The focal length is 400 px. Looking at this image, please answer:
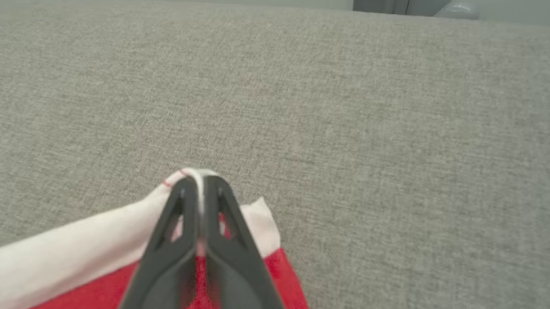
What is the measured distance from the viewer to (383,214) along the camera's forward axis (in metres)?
0.129

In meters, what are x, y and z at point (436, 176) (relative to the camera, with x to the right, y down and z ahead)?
(0.048, 0.007, 0.136)

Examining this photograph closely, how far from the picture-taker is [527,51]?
171 mm

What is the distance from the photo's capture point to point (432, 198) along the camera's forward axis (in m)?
0.131

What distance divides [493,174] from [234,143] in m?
0.080

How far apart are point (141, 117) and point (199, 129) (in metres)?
0.026

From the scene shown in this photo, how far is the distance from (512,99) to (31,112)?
18.6cm

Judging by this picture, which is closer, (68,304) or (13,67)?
(68,304)

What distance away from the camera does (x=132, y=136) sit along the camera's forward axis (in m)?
0.149

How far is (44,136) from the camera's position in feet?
0.499

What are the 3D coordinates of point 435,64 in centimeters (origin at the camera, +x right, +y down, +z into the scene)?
(5.9, -3.4, 16.7)

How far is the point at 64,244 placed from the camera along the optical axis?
4.74 inches

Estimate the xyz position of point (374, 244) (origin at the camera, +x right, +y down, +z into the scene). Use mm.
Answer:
(27, 26, 123)

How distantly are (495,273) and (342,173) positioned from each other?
4.8cm

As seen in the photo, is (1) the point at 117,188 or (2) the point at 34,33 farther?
(2) the point at 34,33

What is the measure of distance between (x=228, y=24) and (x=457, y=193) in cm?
12.0

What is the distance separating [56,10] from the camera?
8.58 inches

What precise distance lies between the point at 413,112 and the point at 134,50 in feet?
0.400

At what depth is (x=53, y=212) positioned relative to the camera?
0.430ft

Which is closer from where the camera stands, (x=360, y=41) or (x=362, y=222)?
(x=362, y=222)

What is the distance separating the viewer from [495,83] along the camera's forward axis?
0.523 feet
